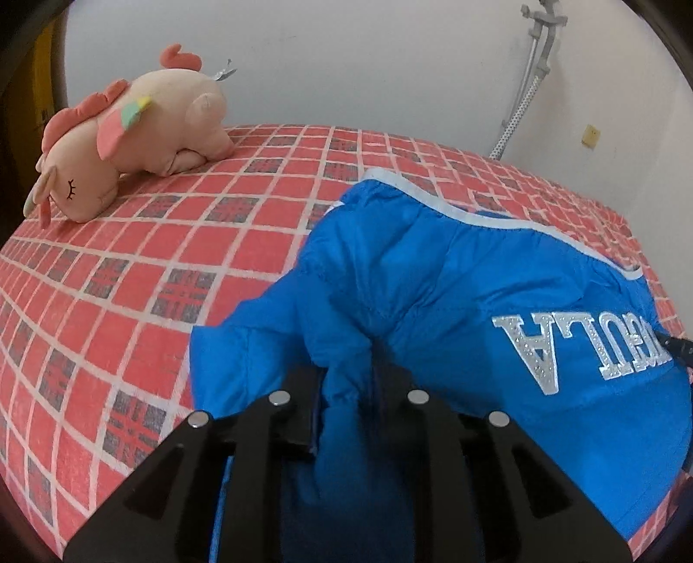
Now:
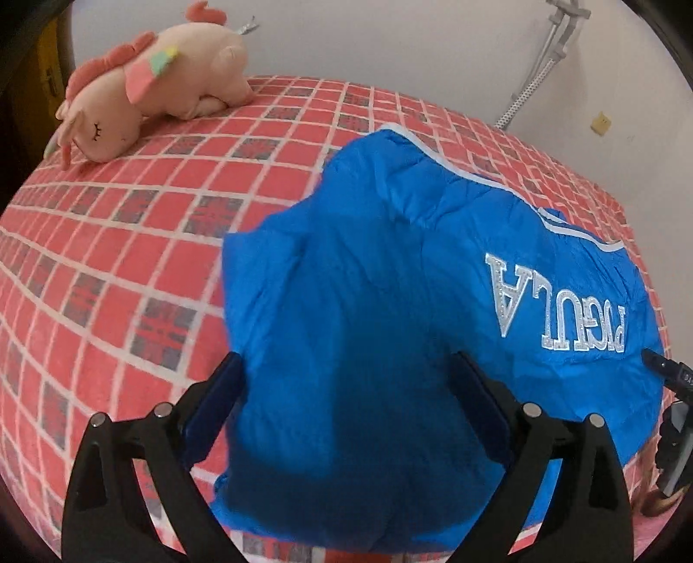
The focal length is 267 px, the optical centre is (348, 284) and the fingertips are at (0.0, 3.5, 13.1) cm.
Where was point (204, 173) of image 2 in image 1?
[176, 240]
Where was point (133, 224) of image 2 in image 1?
[102, 300]
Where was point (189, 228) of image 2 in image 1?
[158, 309]
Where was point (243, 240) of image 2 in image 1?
[208, 339]
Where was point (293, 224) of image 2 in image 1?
[269, 317]
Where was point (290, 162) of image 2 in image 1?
[270, 224]
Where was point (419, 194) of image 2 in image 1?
[415, 276]
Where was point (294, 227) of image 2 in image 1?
[271, 321]
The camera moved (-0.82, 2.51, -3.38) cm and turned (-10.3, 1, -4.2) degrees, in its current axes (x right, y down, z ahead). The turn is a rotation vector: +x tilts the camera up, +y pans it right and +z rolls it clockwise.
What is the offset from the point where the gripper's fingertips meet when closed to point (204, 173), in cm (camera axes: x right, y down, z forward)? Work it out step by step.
Same point in image 1: (176, 240)
Lens distortion: significant, but it mostly cancels in the depth
Corrected for the turn = (176, 240) rotated by (10.3, -1, 4.2) degrees = (166, 174)
Disparity in x = 166 − 204 = -38 px
Pixels from centre = 166 − 348 = -182 px
Depth = (focal length × move right − pixels from centre × move ahead) / disparity = (267 × (-0.82) − (-182) × (-3.38)) / (-38) = (-218.94 − 615.16) / (-38) = -834.1 / (-38) = 21.9 cm
Right of the camera ≈ -14.3 cm
Down from the camera ≈ -11.1 cm
Offset = (right, down, depth) − fingertips = (-14.3, -11.1, 21.9) − (0.0, 3.5, 13.1) = (-14.3, -14.6, 8.8) cm
Between the fingers? no
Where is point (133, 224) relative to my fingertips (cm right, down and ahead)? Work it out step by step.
Same point in image 1: (102, 300)
Lens distortion: too large to triangulate
Estimated depth ≈ 17.1 cm
Right of the camera ≈ -18.8 cm
Down from the camera ≈ -5.2 cm
Offset = (right, down, depth) − fingertips = (-18.8, -5.2, 17.1) − (0.0, 3.5, 13.1) = (-18.8, -8.7, 4.0) cm
Between the fingers? no
